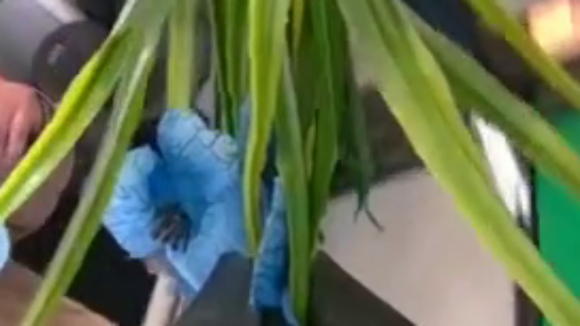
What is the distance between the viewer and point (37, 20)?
8.274 feet

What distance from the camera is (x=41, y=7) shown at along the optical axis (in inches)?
100.58

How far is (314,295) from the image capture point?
0.09 m

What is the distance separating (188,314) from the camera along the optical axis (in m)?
0.08

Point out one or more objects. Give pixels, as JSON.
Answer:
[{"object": "blue flower sprig", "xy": [175, 201]}]

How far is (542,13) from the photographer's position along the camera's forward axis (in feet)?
2.65
